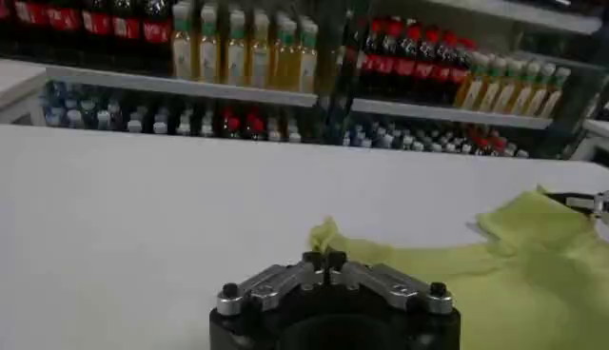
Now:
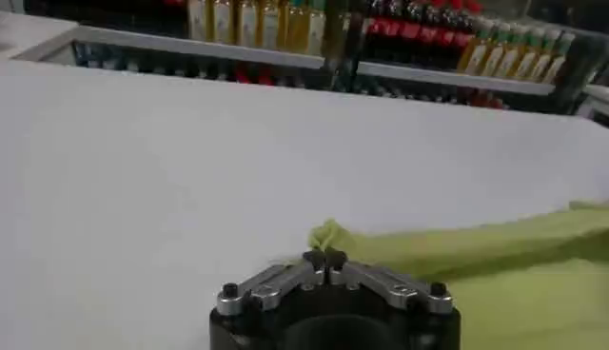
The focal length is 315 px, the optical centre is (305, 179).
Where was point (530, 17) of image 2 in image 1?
[522, 51]
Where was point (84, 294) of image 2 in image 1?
out of view
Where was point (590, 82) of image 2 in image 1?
[589, 116]
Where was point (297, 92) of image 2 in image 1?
[287, 144]
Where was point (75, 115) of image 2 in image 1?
[8, 196]
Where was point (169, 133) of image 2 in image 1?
[128, 217]
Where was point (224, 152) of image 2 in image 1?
[194, 242]
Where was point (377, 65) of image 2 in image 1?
[371, 101]
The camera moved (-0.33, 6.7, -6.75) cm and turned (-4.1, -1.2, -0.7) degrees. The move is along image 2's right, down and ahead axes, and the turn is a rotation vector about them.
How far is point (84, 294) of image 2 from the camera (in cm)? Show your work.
Same point in image 1: out of view, so can't triangulate
Estimated depth ≈ 20.1 cm
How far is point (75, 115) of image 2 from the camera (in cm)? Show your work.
Same point in image 1: (8, 196)
Lens distortion: small
Corrected for the turn = (8, 196) rotated by (4.1, 1.2, 0.7) degrees = (20, 170)
Disparity in x = 20 - 75 = -55 px
Pixels from centre = 20 - 305 = -285 px
Depth = (focal length × move right - pixels from centre × move ahead) / disparity = (315 × (-0.33) - (-285) × (-6.75)) / (-55) = (-103.95 - 1923.75) / (-55) = -2027.7 / (-55) = 36.9 cm
